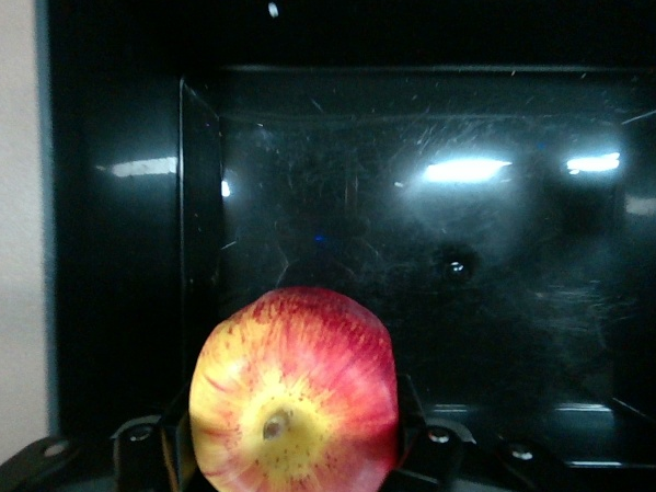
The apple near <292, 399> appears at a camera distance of 11.9 cm.
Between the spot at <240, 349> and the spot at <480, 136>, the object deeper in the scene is the spot at <480, 136>.
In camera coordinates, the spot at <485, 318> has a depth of 22.8 cm.
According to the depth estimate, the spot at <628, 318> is 22.7 cm from the camera.
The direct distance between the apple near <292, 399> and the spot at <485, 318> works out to 14.5 cm.
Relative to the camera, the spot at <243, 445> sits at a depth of 11.9 cm.
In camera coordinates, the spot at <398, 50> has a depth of 20.8 cm.
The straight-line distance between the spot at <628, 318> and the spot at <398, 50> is 18.7 cm.
